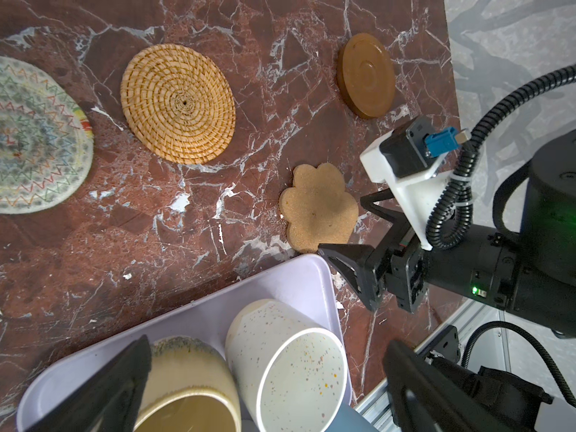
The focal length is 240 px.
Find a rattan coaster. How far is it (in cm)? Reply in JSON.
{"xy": [178, 103], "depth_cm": 23.5}
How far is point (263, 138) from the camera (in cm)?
28.3
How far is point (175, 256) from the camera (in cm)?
24.0
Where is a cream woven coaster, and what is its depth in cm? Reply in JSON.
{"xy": [0, 134], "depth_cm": 17.7}
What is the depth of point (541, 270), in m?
0.149
